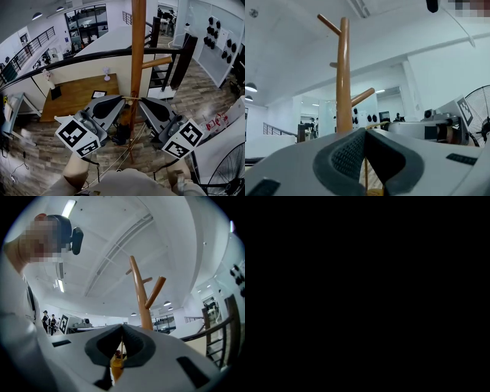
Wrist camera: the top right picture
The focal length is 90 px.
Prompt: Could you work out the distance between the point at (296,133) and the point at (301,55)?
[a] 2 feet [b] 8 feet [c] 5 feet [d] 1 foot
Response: b

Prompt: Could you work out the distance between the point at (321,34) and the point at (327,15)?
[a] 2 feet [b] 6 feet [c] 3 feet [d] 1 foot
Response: a

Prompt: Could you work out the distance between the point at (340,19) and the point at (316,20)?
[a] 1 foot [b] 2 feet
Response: b

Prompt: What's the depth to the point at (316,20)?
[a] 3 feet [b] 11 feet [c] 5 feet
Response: c

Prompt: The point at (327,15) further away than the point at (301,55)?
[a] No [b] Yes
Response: a

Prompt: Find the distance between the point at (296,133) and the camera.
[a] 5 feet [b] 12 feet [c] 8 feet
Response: c

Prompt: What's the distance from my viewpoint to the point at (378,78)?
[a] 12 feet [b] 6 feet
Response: a

